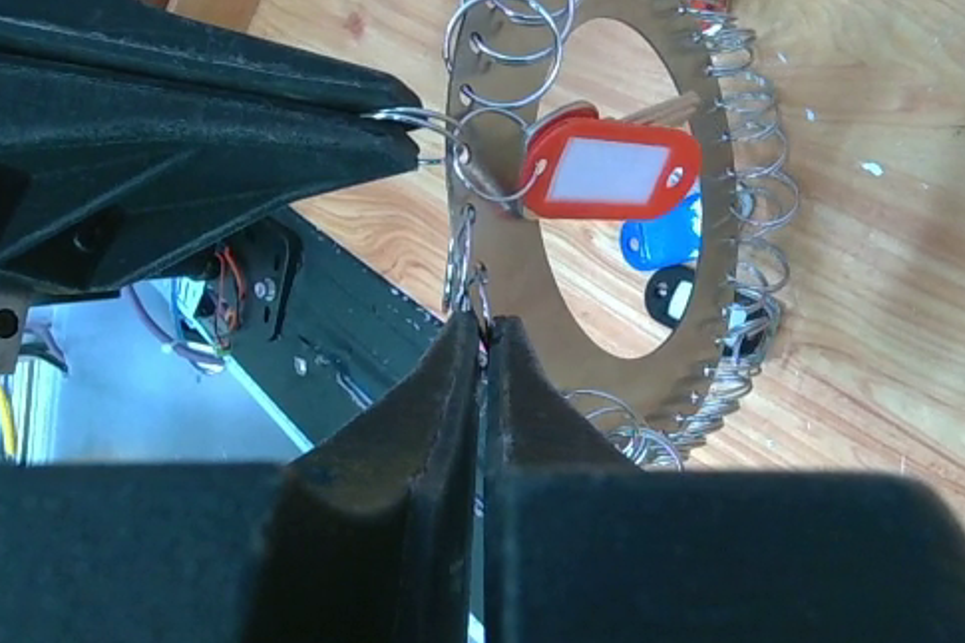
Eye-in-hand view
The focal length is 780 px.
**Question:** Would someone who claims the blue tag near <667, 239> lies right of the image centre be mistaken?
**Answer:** no

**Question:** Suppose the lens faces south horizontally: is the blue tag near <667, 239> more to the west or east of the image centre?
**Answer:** west

